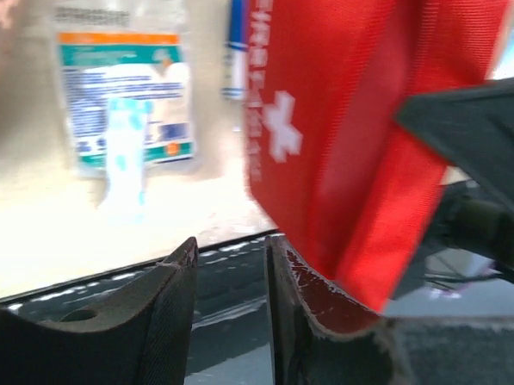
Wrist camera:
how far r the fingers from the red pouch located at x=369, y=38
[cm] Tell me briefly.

Measured from the fingertips, the red pouch located at x=369, y=38 is 9.1 cm away.

